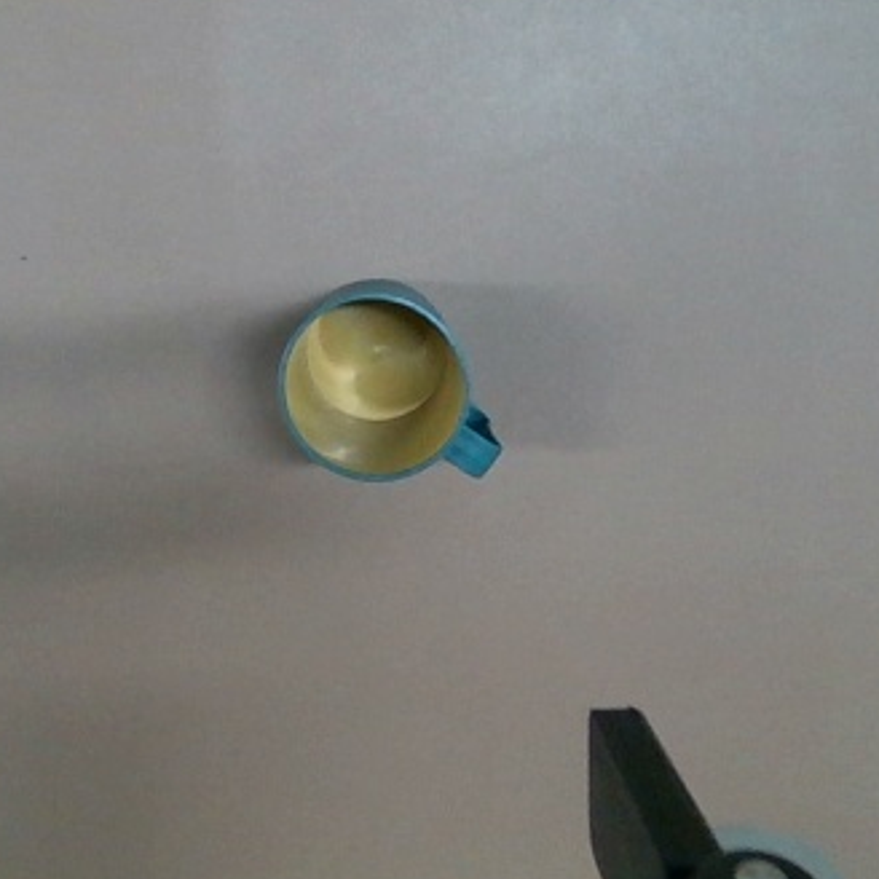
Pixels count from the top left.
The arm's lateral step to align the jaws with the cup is 1.0 inches to the right.
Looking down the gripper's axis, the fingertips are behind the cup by 14.8 inches.
